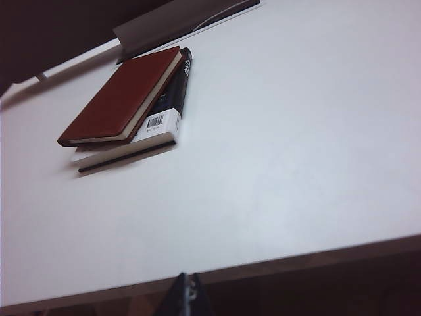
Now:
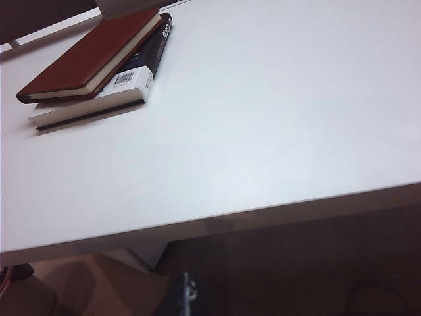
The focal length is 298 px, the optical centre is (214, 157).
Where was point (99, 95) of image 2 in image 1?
[135, 140]
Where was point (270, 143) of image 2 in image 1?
[298, 189]
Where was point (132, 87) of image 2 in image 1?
[164, 132]
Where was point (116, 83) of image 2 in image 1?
[148, 126]
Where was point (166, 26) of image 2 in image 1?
[187, 62]
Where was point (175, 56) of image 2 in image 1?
[198, 93]
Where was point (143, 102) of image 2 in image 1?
[174, 143]
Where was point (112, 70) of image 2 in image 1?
[143, 114]
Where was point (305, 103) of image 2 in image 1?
[328, 147]
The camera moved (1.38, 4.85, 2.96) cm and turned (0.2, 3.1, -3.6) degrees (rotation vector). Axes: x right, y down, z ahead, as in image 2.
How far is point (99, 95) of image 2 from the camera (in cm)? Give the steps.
Match in image 1: (135, 140)
Lens distortion: small
Corrected for the turn = (135, 140) rotated by (-0.2, -3.1, 3.6) degrees = (119, 135)
Shift in y = 135 - 95 = 40 px
Pixels from centre = 135 - 157 = -22 px
Depth = (focal length · move down - pixels from centre · move ahead) / shift = (298 · 4.85 - (-22) · 2.96) / 40 = (1445.3 - (-65.12)) / 40 = 1510.42 / 40 = 37.8 cm
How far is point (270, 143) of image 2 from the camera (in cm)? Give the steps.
Match in image 1: (298, 189)
Lens distortion: small
Corrected for the turn = (298, 189) rotated by (-0.2, -3.1, 3.6) degrees = (279, 194)
Shift in y = 194 - 143 = 51 px
Pixels from centre = 194 - 157 = 37 px
Depth = (focal length · move down - pixels from centre · move ahead) / shift = (298 · 4.85 - 37 · 2.96) / 51 = (1445.3 - 109.52) / 51 = 1335.78 / 51 = 26.2 cm
